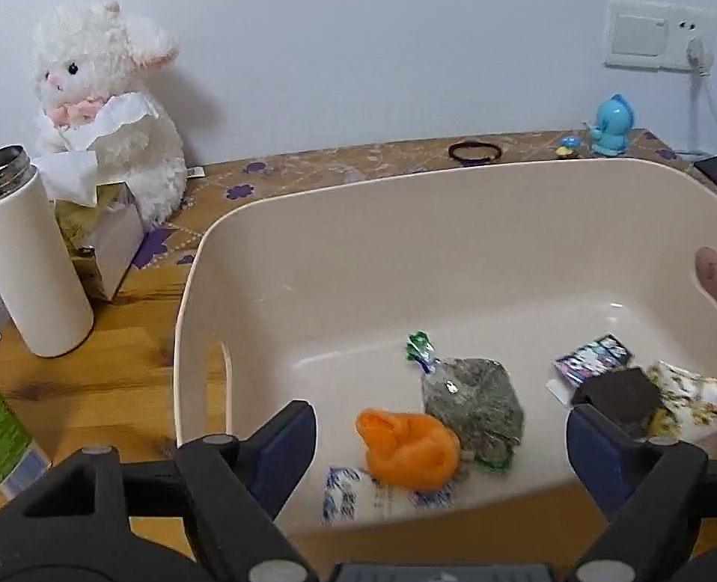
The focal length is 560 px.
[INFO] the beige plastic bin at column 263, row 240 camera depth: 0.32 metres
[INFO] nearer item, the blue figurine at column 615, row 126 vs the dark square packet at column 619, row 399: the dark square packet
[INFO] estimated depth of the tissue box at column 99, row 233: 0.43 metres
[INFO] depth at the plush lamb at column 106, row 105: 0.46 metres
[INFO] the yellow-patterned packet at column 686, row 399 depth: 0.30 metres
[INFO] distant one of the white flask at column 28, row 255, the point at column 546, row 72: the point at column 546, row 72
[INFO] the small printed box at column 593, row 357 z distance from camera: 0.32 metres
